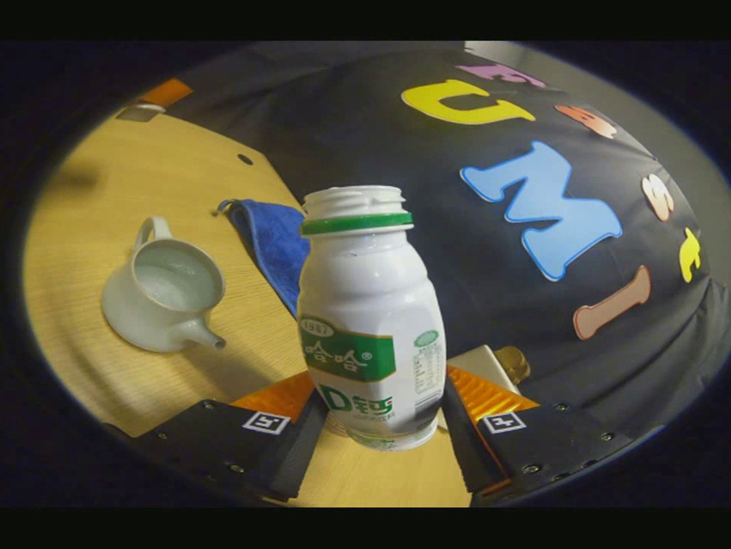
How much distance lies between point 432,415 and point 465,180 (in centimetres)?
47.9

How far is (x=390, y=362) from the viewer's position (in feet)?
0.25

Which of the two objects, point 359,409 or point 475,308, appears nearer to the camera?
point 359,409

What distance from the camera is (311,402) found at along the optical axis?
91 millimetres

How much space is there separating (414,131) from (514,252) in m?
0.39

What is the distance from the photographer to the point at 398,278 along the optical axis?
0.246ft

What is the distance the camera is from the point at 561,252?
0.37m

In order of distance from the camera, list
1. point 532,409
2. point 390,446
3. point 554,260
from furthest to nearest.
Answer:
point 554,260, point 390,446, point 532,409

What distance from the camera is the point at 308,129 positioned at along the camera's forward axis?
1.658 feet

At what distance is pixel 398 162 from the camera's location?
17.74 inches

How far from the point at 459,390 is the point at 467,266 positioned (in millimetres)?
394

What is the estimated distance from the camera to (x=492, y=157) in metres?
0.38

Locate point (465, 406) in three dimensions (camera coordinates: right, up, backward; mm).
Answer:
(46, -66, -80)

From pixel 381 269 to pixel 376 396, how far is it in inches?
2.21

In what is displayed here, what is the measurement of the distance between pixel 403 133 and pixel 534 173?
12.77 inches

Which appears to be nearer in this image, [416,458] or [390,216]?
[390,216]

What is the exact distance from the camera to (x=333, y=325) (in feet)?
0.24

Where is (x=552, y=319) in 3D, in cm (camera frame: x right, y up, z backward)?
(45.0, -10.8, -39.7)

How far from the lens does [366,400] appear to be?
0.08 m

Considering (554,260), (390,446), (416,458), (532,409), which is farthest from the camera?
(554,260)

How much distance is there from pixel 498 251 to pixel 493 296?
110 millimetres

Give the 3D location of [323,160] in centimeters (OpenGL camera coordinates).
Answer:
(-10.5, 32.4, -49.7)
